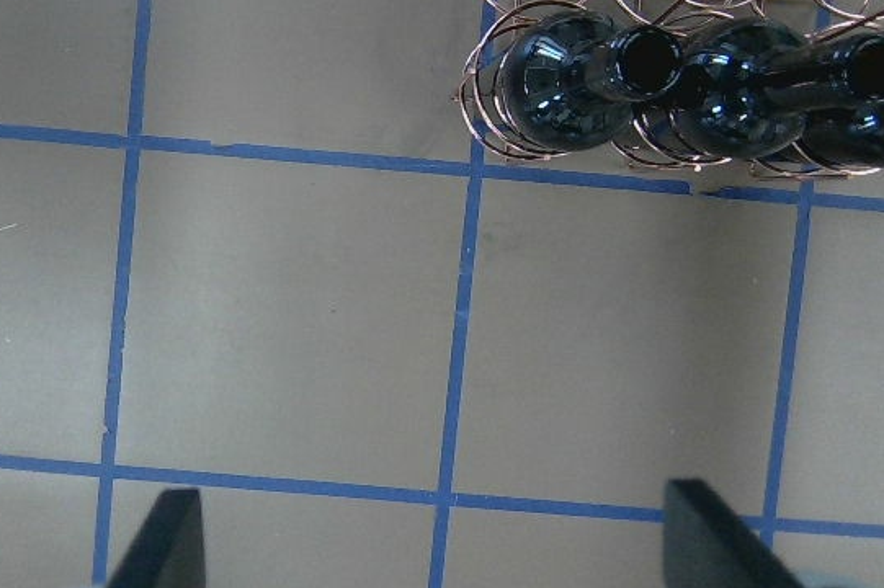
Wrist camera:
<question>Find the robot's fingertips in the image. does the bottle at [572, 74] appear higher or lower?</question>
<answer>higher</answer>
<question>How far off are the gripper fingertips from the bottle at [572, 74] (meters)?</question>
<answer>approx. 0.233m</answer>
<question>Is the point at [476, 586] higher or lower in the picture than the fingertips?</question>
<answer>lower</answer>
